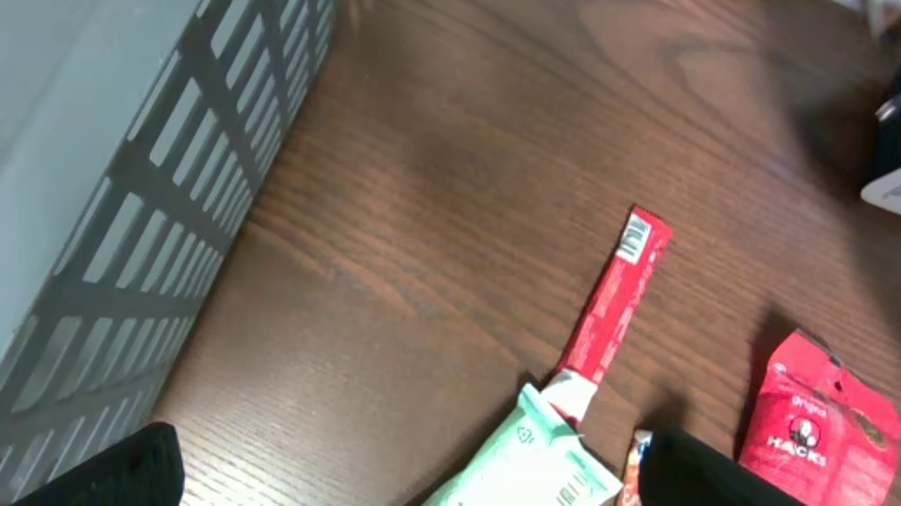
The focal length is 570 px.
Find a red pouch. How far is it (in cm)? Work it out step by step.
Position in the image: (826, 428)
Edge pixels: (760, 392), (895, 473)
Span in the image = sqrt((895 - 760)^2 + (473 - 392)^2) = 157 px
True span: about 9.3 cm
Distance from the camera = focal length * true span / span in the image = 570 * 9.3 / 157 = 33.8 cm
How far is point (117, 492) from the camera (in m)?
0.079
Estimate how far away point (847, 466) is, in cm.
33.8
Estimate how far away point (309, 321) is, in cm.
36.1
